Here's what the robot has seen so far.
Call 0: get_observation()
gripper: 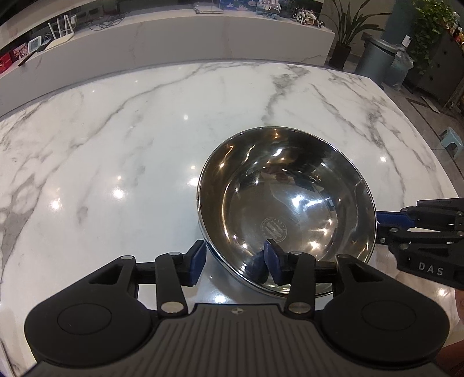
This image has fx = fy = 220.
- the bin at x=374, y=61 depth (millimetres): 1160
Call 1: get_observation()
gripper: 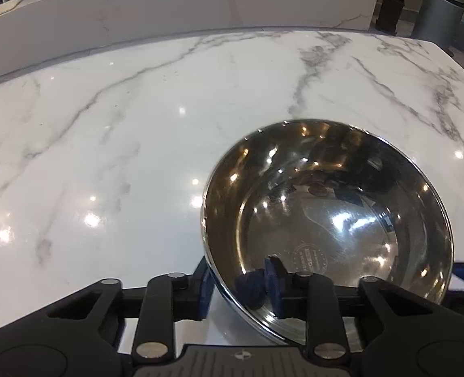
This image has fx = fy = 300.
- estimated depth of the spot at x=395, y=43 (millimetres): 421
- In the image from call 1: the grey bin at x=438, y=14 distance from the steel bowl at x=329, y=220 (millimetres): 1727
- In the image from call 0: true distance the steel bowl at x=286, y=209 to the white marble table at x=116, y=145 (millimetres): 208
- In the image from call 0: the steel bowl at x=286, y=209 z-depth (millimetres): 166
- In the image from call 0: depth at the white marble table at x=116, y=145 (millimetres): 231
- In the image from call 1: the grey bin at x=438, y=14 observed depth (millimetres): 1144
